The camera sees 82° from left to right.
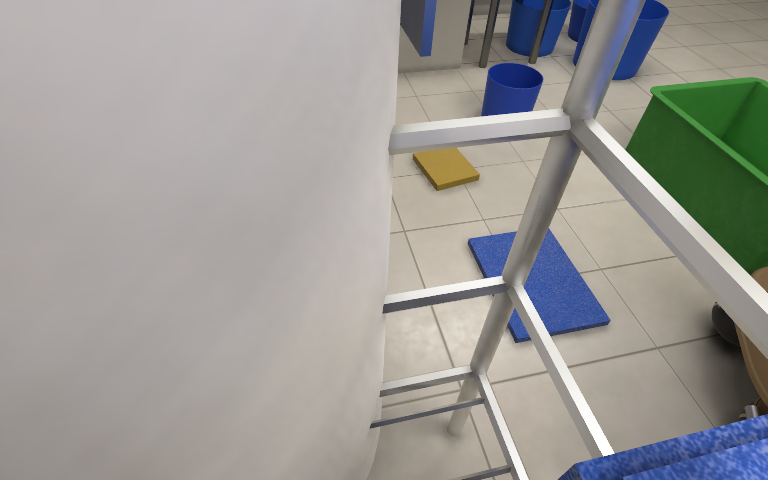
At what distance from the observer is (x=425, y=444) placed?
1089 mm

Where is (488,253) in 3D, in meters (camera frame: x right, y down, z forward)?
(0.349, 0.045, 1.490)

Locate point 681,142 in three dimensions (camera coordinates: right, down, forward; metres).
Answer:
(1.093, -0.358, 1.639)

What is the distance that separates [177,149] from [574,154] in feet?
1.360

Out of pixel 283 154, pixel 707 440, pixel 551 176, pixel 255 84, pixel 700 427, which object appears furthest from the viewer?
pixel 700 427

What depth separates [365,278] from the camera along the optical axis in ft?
1.532

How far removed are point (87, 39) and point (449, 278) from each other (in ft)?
4.397

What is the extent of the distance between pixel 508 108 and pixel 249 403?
1839mm

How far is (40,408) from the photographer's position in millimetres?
249

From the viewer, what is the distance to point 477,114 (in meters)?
2.132

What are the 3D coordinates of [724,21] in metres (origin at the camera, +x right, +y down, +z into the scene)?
(2.326, -1.492, 3.047)

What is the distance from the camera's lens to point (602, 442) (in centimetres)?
50.8

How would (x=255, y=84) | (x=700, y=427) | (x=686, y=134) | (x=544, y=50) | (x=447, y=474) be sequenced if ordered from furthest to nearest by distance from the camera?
(x=544, y=50) → (x=686, y=134) → (x=700, y=427) → (x=447, y=474) → (x=255, y=84)

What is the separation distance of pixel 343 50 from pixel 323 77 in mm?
22

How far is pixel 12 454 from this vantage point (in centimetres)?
26.3

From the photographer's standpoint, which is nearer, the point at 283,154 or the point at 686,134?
the point at 283,154

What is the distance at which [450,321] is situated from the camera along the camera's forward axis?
133.2 cm

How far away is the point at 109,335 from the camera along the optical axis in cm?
24.0

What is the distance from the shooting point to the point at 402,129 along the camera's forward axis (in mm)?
430

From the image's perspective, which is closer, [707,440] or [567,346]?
[707,440]

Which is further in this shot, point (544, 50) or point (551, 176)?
point (544, 50)

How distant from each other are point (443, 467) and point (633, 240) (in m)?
1.063

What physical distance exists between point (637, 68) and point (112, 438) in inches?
110.93
